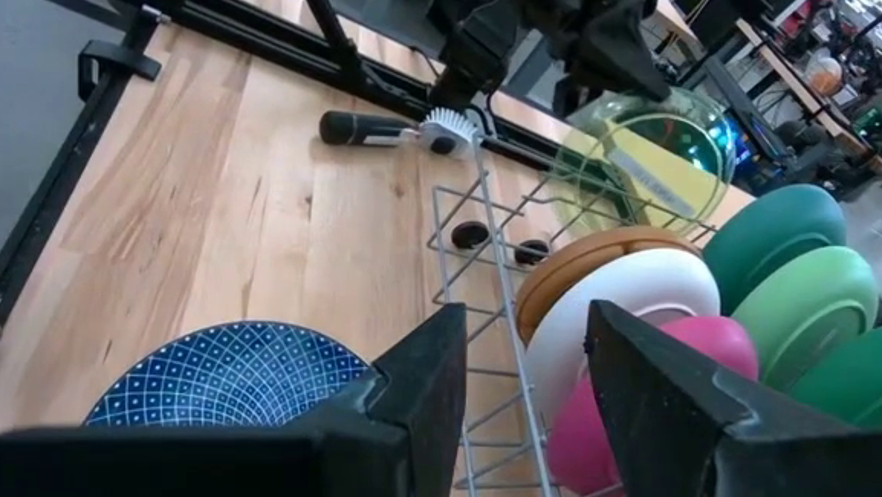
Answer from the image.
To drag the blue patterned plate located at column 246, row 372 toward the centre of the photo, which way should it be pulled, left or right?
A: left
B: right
B
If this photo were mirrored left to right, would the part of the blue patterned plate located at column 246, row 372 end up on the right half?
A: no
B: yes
B
